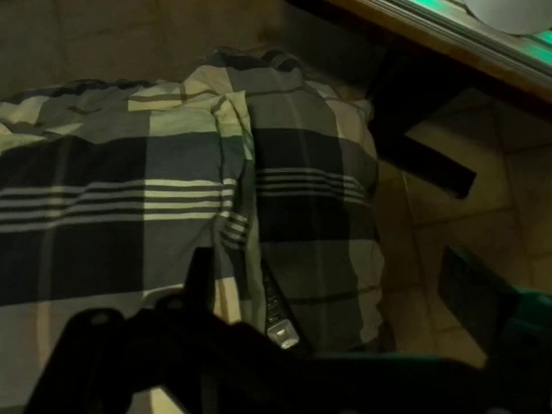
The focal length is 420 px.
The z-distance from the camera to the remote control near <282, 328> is 528mm.
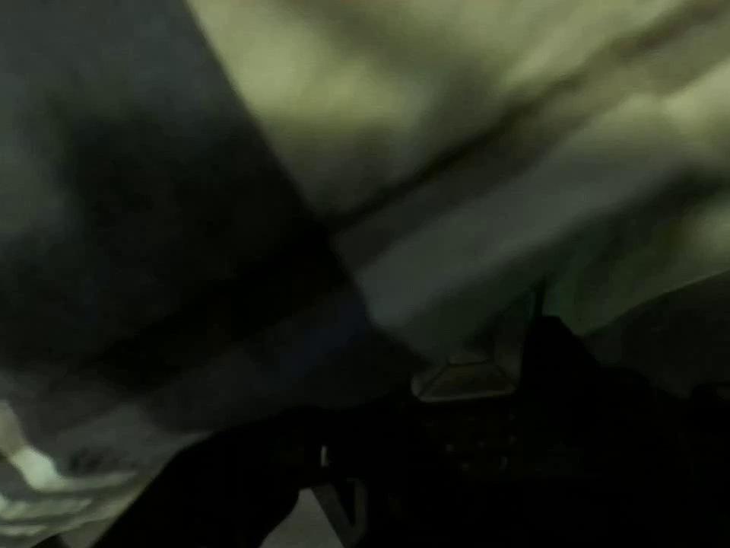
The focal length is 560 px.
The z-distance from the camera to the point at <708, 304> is 230mm.
